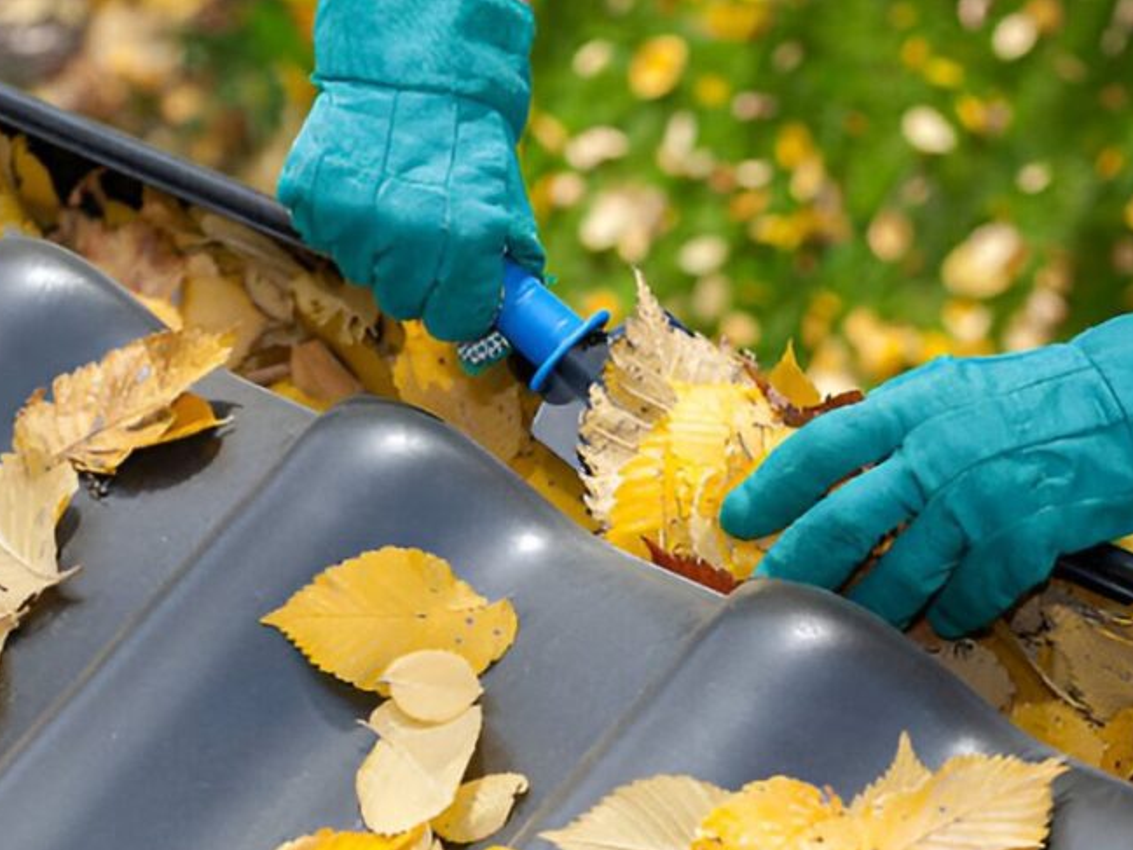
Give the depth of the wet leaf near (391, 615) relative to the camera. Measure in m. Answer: 1.09
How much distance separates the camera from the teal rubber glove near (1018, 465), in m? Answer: 1.23
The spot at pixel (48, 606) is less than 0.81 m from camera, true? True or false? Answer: false
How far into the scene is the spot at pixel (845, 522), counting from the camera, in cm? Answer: 118
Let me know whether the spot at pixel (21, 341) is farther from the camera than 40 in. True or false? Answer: true
